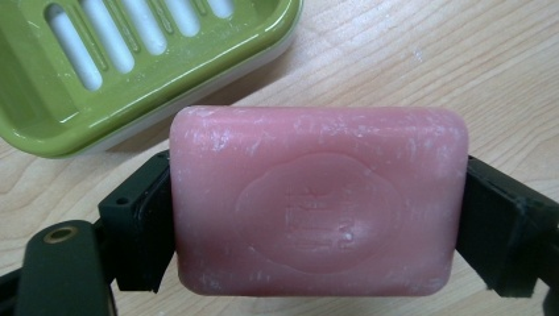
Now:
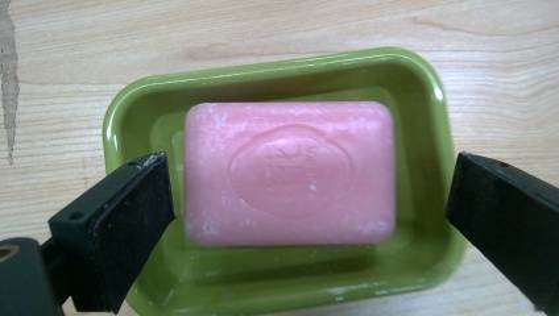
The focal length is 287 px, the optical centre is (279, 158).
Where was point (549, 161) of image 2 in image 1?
out of view
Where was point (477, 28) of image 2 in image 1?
out of view
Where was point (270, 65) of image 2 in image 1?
out of view
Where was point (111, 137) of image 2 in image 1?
out of view
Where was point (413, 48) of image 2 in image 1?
out of view
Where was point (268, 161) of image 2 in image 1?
moved
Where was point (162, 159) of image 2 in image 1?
on the gripper
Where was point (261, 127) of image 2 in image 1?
moved
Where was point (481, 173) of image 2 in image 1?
on the gripper
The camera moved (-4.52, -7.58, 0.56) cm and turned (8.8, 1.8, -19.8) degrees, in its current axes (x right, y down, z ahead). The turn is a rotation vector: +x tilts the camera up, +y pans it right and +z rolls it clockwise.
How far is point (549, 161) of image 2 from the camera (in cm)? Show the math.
Same point in image 1: out of view, so can't triangulate
Depth by eye ≈ 14.4 cm
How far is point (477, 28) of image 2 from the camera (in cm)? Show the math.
Same point in image 1: out of view, so can't triangulate
Depth by eye ≈ 14.6 cm
